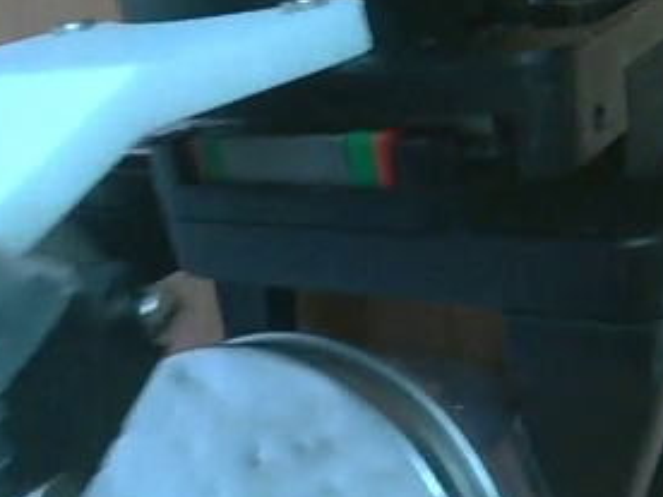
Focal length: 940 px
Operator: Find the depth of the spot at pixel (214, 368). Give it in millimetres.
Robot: About 137 mm
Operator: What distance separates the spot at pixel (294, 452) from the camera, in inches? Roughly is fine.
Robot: About 5 in
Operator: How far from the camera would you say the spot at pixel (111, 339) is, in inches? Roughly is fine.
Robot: About 3 in
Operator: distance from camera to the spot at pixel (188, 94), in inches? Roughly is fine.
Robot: About 4 in
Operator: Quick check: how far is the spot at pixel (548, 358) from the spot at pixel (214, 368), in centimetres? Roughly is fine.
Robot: About 5 cm
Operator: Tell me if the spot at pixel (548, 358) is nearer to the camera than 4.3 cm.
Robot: No
